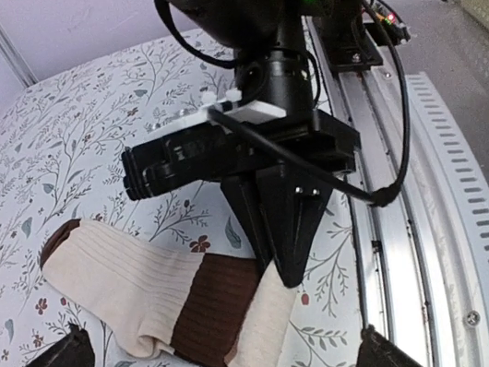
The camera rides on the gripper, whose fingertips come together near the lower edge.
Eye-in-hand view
1. I need the distance between the fingertips and the socks at pixel [151, 290].
1: 0.076 m
2: 0.155 m
3: 0.109 m
2
2. gripper pushed 0.05 m where it points... still short of the black wedge at pixel [285, 244]?
1: No
2: Yes
2
3. Is the black wedge at pixel [285, 244] to the gripper's left or to its right?
1: right
2: left
1
